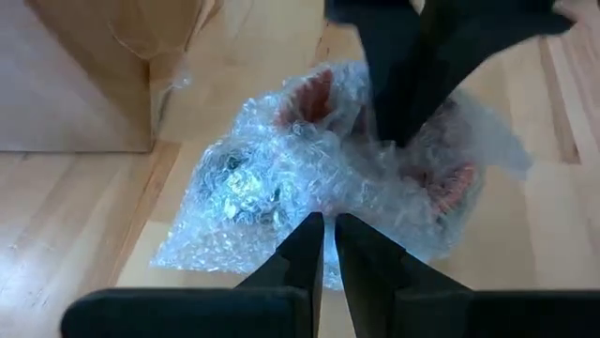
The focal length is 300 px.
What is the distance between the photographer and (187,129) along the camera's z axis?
27.3 centimetres

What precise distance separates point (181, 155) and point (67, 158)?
0.101 m

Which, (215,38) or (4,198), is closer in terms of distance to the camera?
(4,198)

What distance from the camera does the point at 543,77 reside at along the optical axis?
0.288 m

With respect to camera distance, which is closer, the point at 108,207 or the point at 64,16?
the point at 64,16

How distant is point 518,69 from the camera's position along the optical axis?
0.964 ft

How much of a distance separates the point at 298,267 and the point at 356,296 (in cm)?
2.5

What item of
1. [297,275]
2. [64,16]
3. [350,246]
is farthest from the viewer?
[64,16]

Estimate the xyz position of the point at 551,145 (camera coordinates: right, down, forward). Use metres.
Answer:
(0.207, -0.023, 0.250)

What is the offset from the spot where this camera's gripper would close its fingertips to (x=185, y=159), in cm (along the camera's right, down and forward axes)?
(-11.0, -3.0, 14.8)

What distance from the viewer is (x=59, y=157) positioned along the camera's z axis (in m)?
0.263

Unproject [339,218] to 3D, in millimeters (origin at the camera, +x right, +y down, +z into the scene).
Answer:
(12, 15, 101)

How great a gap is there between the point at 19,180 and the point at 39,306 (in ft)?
0.379

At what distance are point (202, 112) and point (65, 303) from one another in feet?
0.584

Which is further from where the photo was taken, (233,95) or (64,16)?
(233,95)

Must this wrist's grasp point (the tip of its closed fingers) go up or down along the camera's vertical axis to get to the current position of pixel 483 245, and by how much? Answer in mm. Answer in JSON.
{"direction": "down", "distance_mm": 32}

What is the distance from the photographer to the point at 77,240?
0.224m

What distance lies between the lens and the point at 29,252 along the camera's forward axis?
221 millimetres

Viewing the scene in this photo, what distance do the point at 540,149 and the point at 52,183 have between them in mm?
406

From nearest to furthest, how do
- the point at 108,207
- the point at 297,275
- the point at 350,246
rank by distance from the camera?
the point at 297,275, the point at 350,246, the point at 108,207

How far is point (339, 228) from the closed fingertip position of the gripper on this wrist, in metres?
0.015

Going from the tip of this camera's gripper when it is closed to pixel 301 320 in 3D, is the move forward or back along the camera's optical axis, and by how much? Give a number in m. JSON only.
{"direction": "back", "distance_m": 0.074}

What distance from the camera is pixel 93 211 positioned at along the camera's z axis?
0.772 ft

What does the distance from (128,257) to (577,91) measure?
0.406 metres

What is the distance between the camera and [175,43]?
30.8cm

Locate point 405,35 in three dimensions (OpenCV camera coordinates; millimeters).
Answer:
(35, -47, 103)

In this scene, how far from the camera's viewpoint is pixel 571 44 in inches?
12.15
